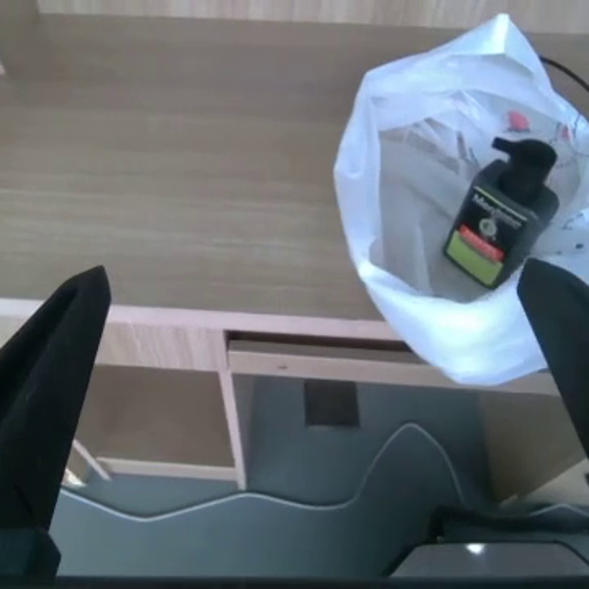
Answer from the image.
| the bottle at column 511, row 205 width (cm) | 6.4 |
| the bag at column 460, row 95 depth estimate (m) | 0.555 |
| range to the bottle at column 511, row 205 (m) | 0.415 |
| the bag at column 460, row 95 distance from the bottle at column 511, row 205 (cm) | 19.8 |
